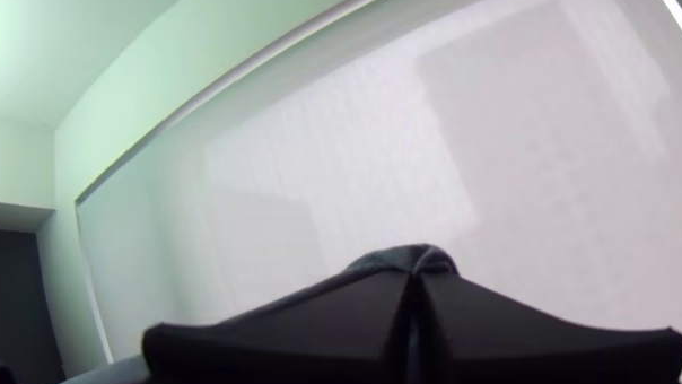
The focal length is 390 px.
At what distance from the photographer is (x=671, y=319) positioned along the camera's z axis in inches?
19.56

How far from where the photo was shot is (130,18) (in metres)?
0.914

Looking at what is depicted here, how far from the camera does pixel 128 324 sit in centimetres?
102.7

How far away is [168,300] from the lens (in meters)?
0.949

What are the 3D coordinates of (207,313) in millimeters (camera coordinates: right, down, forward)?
(-340, 297, 892)

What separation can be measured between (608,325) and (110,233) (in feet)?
4.367

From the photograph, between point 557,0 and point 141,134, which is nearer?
point 557,0

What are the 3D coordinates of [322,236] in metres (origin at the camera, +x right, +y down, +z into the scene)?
(-0.038, 0.089, 0.776)

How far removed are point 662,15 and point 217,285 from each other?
3.810ft

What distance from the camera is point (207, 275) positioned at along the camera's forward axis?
2.937 ft

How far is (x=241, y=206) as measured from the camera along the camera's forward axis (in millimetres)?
862

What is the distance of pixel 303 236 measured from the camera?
0.793 meters

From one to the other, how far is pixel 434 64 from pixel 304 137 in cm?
30.3

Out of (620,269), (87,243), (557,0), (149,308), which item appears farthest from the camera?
(87,243)

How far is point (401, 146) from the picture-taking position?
72.2cm

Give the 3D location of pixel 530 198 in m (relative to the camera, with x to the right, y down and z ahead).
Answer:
(0.329, 0.013, 0.623)

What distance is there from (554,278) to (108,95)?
4.467ft

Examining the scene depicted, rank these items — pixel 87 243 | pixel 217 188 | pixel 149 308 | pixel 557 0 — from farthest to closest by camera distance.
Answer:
pixel 87 243, pixel 149 308, pixel 217 188, pixel 557 0

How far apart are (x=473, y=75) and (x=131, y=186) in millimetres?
972

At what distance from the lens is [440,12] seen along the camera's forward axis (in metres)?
0.709

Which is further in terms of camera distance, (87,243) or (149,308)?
(87,243)

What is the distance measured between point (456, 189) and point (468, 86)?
0.196m

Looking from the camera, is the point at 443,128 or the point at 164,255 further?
the point at 164,255
